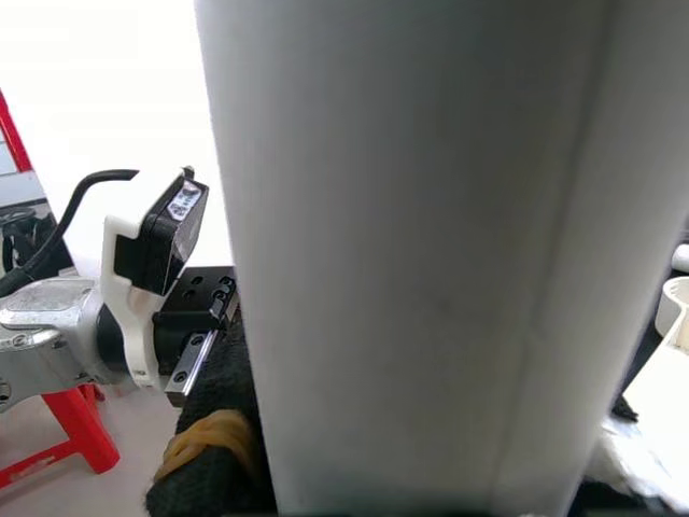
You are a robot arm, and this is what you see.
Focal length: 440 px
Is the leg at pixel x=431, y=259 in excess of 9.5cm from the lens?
No.
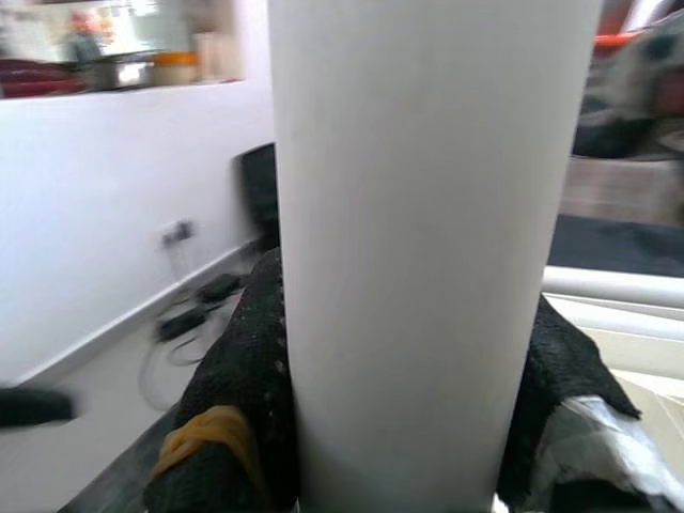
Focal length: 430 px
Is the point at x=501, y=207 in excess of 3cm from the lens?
Yes.
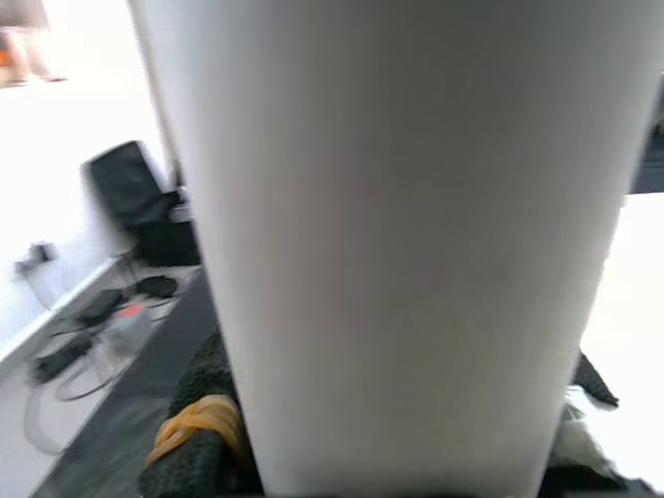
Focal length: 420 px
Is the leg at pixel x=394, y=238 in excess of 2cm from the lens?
Yes.
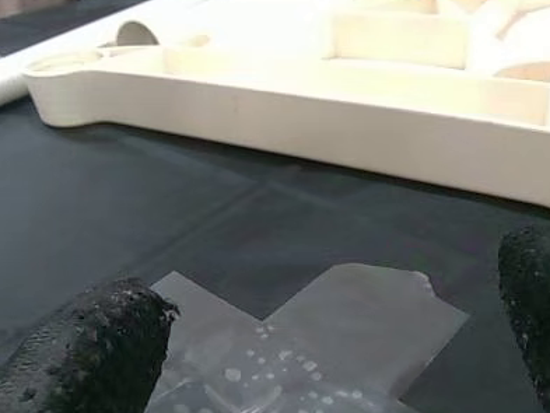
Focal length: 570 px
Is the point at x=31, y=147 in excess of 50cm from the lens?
No.
